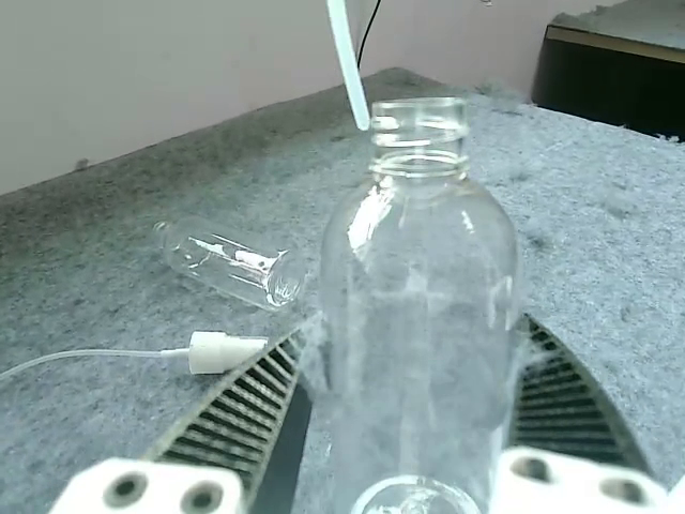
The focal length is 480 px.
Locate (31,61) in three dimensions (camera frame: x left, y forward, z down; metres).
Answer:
(0.253, 0.394, -0.158)

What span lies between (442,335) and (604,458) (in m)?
0.037

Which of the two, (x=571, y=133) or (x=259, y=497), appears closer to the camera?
(x=259, y=497)

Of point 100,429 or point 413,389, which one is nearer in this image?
point 413,389

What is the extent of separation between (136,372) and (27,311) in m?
0.096

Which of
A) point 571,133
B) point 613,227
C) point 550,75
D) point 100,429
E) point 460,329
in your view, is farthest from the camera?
point 550,75

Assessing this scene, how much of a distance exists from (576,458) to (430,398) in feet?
0.113

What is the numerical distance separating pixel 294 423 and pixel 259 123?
0.487m

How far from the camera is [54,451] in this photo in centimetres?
22.6

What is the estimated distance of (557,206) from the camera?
1.356 feet

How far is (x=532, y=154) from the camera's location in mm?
498

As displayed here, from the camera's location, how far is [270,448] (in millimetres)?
90

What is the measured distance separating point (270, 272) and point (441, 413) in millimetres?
238

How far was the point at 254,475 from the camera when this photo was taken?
3.29 inches

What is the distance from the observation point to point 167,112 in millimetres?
500

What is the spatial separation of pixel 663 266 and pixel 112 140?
1.585 feet

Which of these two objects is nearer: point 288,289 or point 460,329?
point 460,329

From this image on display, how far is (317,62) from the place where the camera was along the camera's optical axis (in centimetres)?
62.4

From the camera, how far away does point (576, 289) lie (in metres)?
0.325

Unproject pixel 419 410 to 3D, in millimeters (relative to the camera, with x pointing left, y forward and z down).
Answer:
(-18, 111, 35)

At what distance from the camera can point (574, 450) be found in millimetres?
83

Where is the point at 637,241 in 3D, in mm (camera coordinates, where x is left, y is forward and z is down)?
(-226, 372, -11)

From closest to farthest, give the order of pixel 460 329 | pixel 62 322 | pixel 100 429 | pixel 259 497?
pixel 259 497
pixel 460 329
pixel 100 429
pixel 62 322
